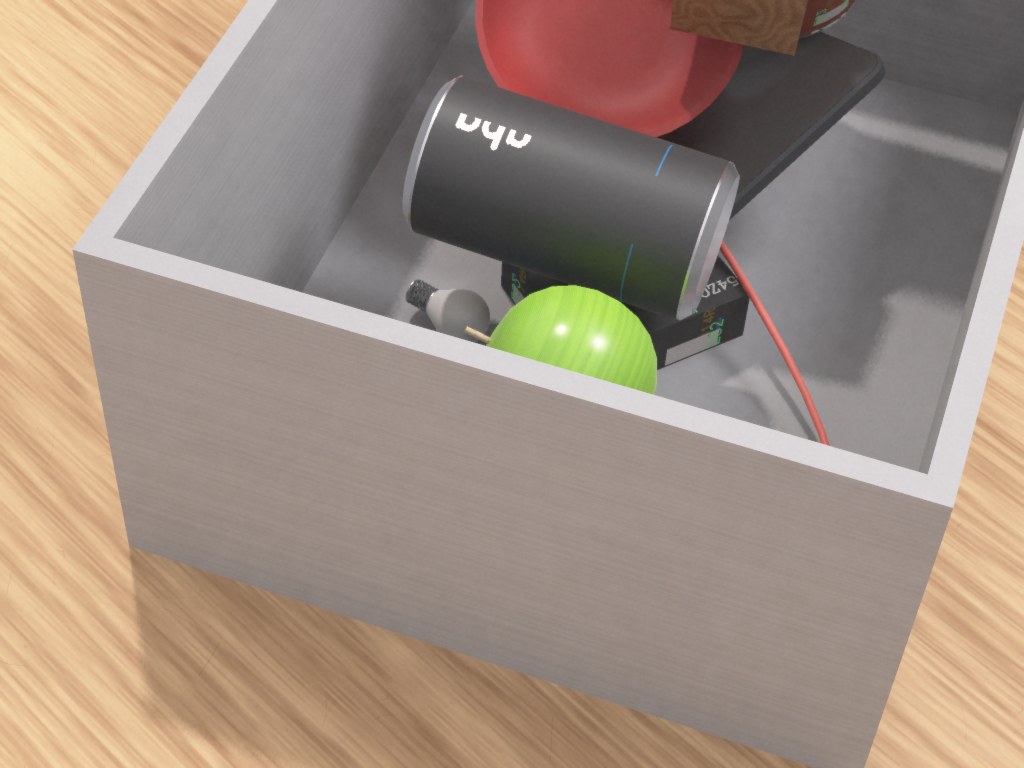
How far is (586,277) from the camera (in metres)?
0.78

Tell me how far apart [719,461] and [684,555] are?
0.179ft

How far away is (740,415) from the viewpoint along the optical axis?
0.84 metres

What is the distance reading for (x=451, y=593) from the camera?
29.03 inches

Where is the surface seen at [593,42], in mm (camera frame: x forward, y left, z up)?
(856, -35, 148)

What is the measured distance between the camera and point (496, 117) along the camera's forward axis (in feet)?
2.53

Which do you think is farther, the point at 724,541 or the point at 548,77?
the point at 548,77

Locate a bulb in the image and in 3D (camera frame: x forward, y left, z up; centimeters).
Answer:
(450,309), at (84.8, 2.6, 3.2)

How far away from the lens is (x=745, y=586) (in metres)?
0.67

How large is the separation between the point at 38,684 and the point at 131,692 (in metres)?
0.04

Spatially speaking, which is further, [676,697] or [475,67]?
[475,67]

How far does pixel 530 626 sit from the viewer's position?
28.94 inches

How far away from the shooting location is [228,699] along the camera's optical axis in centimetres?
74.9

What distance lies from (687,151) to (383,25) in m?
0.18

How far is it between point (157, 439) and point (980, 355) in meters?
0.30

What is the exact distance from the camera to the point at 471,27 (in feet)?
3.29

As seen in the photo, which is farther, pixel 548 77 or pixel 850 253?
pixel 850 253

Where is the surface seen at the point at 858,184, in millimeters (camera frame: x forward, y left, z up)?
(940, -164, 95)
